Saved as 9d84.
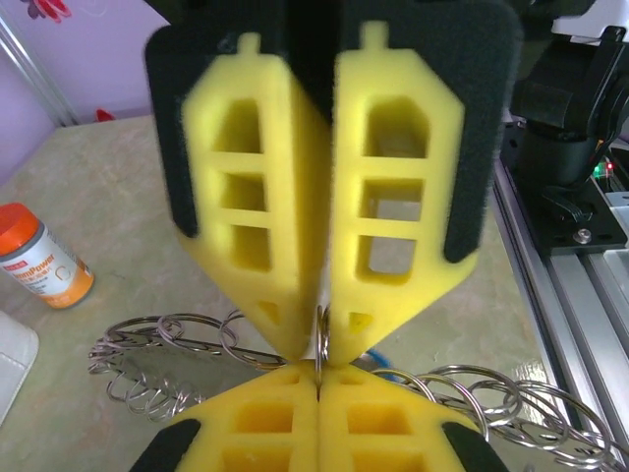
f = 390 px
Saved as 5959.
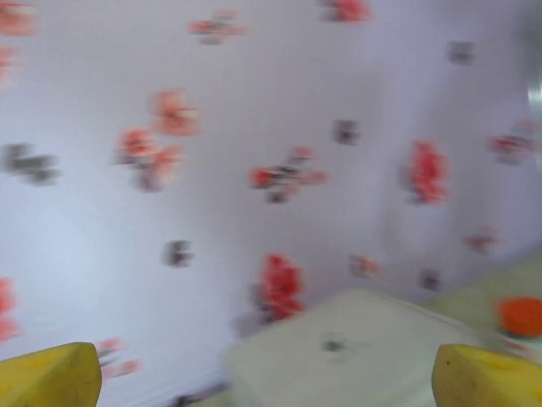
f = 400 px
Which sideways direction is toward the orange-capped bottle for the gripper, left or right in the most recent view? right
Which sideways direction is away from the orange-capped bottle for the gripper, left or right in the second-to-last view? right
